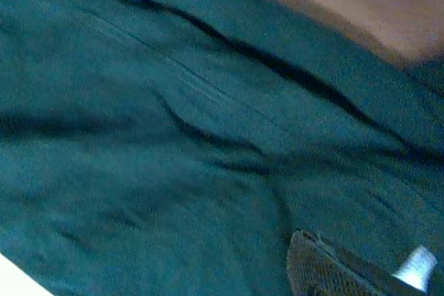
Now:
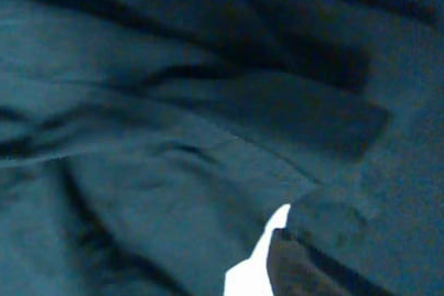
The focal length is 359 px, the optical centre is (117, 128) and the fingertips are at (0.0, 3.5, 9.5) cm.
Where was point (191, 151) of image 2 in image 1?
[382, 202]
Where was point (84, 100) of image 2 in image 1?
[308, 150]
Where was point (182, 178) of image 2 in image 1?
[370, 220]
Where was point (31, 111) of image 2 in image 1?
[273, 152]
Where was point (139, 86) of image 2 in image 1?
[354, 155]
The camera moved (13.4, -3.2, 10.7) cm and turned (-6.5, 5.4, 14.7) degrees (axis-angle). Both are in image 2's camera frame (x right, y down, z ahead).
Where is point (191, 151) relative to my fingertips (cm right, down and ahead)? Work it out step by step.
Same point in image 1: (382, 202)
Lens distortion: small
Without the rotation = (382, 202) rotated by (6.5, -5.4, -14.7) degrees = (336, 97)
Shift in x = 336 - 191 = 145 px
Pixels from centre = 336 - 117 = 219 px
Depth = (focal length × move right - pixels from centre × move ahead) / shift = (359 × 13.4 - 219 × 10.7) / 145 = (4810.6 - 2343.3) / 145 = 2467.3 / 145 = 17.0 cm
Right of the camera = (x - centre x) × depth / focal length = (191 - 117) × 17.0 / 359 = 3.5 cm
Down from the camera = (y - centre y) × depth / focal length = (151 - 128) × 17.0 / 359 = 1.1 cm
Offset = (right, down, depth) - fingertips = (3.5, 1.1, 17.0) - (0.0, 3.5, 9.5) = (3.5, -2.4, 7.5) cm
Between the fingers? no
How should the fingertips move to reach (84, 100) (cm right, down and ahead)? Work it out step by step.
Same point in image 1: (308, 150)
Lens distortion: small
Without the rotation = (308, 150) rotated by (6.5, -5.4, -14.7) degrees = (262, 66)
Shift in x = 262 - 84 = 178 px
Pixels from centre = 262 - 117 = 145 px
Depth = (focal length × move right - pixels from centre × move ahead) / shift = (359 × 13.4 - 145 × 10.7) / 178 = (4810.6 - 1551.5) / 178 = 3259.1 / 178 = 18.3 cm
Right of the camera = (x - centre x) × depth / focal length = (84 - 117) × 18.3 / 359 = -1.7 cm
Down from the camera = (y - centre y) × depth / focal length = (100 - 128) × 18.3 / 359 = -1.4 cm
Offset = (right, down, depth) - fingertips = (-1.7, -1.4, 18.3) - (0.0, 3.5, 9.5) = (-1.7, -4.9, 8.8) cm
Between the fingers? no
